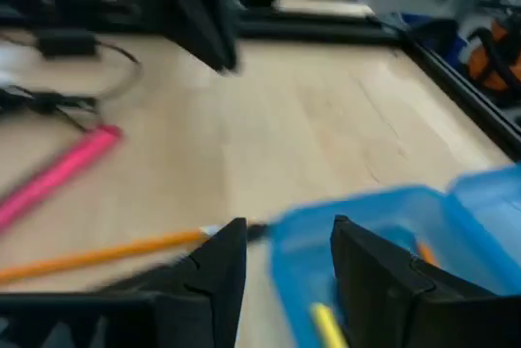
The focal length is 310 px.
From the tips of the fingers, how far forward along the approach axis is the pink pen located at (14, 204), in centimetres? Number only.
9.0
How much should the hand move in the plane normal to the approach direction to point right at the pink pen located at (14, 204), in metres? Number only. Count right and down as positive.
-0.171, 0.034
